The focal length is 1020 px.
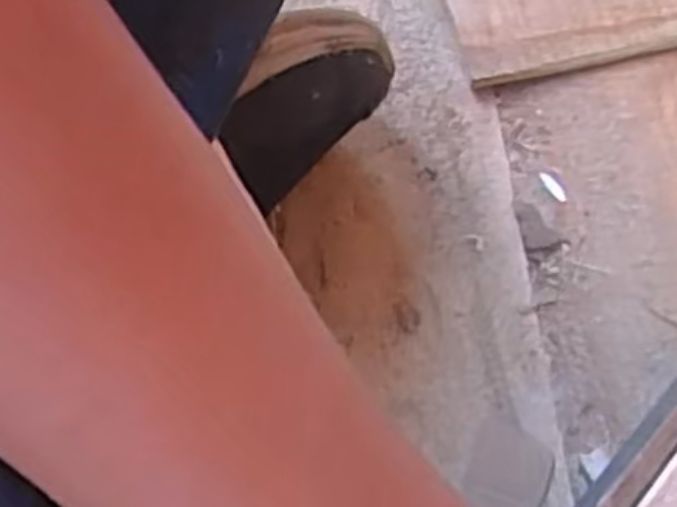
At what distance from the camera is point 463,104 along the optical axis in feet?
1.37

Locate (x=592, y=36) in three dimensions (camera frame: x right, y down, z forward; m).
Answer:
(0.104, -0.089, 0.419)

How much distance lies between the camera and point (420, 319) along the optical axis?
37.9 cm

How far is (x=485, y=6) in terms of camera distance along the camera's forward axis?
1.389 feet

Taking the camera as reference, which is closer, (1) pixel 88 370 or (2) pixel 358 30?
(1) pixel 88 370

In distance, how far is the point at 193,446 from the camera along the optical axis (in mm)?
166

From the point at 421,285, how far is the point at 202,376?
0.743 ft

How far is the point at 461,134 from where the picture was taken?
1.354ft

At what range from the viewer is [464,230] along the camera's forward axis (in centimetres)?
39.4

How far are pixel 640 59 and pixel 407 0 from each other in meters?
0.10

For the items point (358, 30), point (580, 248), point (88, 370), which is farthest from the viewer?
point (580, 248)

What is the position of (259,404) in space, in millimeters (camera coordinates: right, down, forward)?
(-13, 26, 173)

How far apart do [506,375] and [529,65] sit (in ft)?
0.43

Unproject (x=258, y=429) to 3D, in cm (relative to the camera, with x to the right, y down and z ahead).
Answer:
(-1.4, 3.0, 17.2)

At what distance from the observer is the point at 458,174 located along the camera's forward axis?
0.41 metres

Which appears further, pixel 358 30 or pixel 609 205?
pixel 609 205

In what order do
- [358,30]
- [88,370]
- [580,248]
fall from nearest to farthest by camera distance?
[88,370]
[358,30]
[580,248]

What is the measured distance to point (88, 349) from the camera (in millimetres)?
154

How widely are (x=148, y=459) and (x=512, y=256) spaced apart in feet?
0.80

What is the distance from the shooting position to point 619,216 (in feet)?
1.29

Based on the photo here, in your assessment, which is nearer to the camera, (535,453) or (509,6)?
(535,453)

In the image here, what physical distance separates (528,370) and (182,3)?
205mm

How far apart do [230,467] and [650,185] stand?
27.5cm
